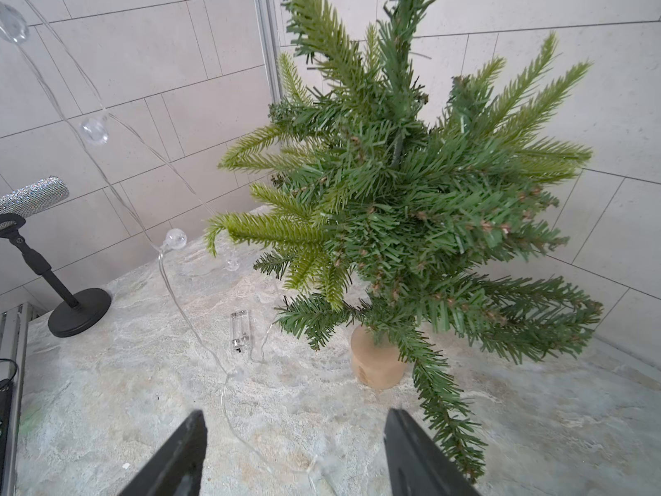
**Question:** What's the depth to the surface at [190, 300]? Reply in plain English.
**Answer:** The surface at [190, 300] sits about 532 millimeters away.

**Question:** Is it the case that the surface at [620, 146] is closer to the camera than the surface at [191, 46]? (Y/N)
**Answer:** Y

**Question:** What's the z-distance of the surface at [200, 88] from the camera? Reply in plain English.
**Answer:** Roughly 631 millimeters from the viewpoint.

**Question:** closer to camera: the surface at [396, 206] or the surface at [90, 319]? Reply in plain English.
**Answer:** It looks like the surface at [396, 206] is nearer.

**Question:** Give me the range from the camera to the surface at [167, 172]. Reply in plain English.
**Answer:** 648 millimeters from the camera.

